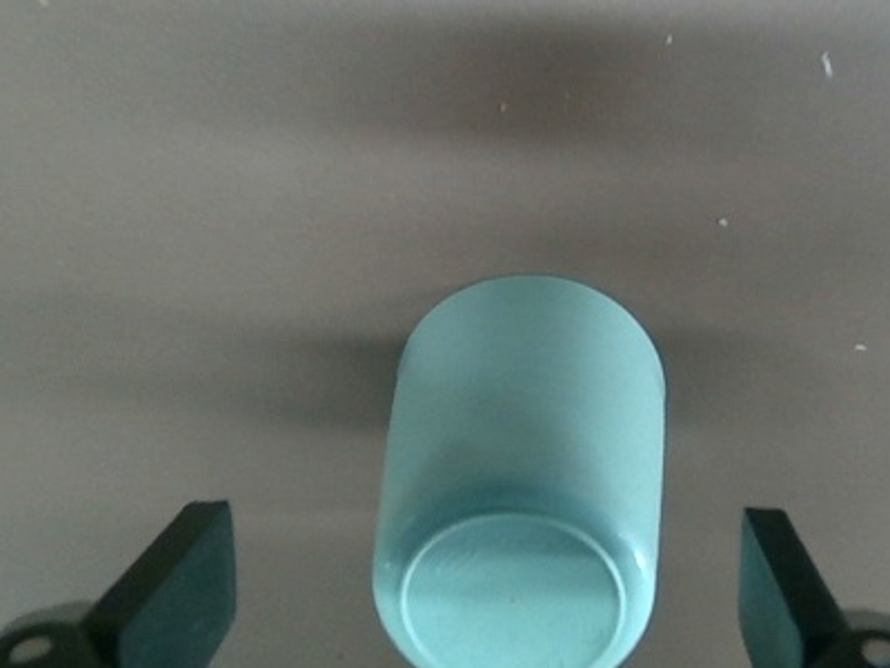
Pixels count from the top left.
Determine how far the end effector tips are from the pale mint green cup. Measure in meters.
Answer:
0.015 m.
